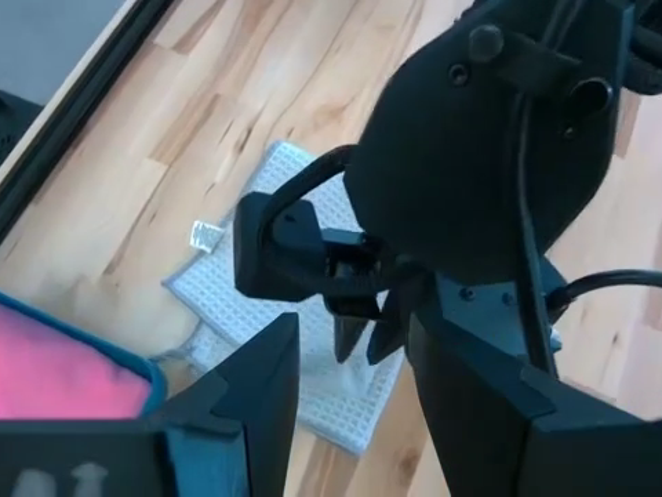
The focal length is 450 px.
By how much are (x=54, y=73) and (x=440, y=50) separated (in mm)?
1634

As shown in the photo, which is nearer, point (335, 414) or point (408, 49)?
point (335, 414)

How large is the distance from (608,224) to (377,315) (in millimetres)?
311

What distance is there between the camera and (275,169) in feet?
1.370

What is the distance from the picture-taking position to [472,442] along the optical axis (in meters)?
0.075

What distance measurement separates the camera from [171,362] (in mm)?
360

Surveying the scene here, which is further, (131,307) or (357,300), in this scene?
(131,307)

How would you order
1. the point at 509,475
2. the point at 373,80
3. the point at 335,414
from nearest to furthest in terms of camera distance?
the point at 509,475, the point at 335,414, the point at 373,80

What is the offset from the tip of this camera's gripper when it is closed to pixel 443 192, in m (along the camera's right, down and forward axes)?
(0.025, -0.035, 0.012)

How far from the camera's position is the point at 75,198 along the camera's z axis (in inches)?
15.57

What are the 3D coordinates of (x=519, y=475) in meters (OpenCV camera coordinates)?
(0.026, 0.031, 0.061)

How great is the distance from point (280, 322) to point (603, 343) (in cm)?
38.9

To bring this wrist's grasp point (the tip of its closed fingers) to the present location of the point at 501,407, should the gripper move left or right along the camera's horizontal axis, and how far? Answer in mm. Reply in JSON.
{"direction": "right", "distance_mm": 19}

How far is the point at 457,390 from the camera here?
0.079 m

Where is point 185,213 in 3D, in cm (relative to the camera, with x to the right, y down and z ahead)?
(-13.2, -3.2, 39.9)

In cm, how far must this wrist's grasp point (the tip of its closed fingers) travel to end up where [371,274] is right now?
11.0

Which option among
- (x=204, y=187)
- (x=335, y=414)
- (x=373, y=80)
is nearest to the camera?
(x=335, y=414)

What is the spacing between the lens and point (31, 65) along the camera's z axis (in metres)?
1.376

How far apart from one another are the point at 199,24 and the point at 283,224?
359 mm

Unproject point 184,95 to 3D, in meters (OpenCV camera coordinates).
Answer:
(-0.146, -0.151, 0.436)

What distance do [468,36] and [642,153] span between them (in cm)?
44.6

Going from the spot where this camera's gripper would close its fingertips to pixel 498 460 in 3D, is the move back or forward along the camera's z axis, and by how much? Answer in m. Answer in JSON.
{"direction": "back", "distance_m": 0.043}

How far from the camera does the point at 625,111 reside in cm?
46.6

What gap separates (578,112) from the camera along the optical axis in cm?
10.2

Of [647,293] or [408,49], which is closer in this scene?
[647,293]

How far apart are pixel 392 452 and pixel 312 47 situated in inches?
15.42

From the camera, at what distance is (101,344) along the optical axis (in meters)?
0.313
